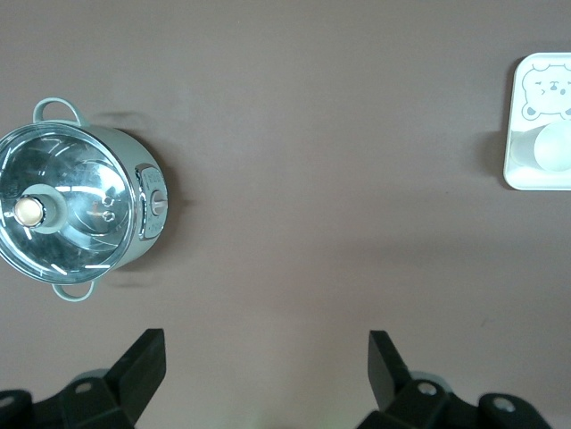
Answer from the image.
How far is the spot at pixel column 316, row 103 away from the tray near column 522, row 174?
around 37.2 cm
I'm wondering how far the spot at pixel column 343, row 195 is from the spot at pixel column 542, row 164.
around 30.0 cm
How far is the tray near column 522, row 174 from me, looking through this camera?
around 58.4 cm
